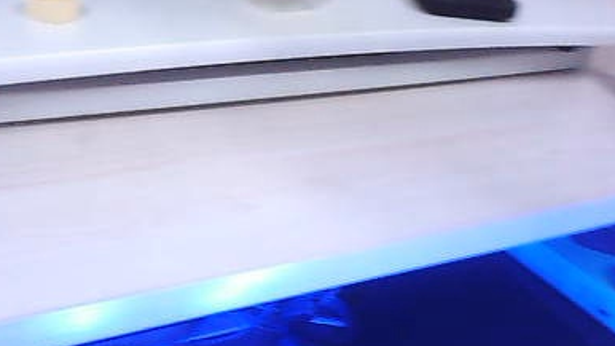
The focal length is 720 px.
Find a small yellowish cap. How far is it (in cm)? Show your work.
Position in the image: (48, 2)
Edges: (26, 4), (80, 4)
Apparent size = 80 - 26 = 54 px
True size ≈ 3.4 cm
Distance from the camera = focal length * true size / apparent size = 720 * 3.4 / 54 = 45.3 cm
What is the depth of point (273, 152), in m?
0.486
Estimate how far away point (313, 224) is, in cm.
42.5
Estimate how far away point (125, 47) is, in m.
0.457
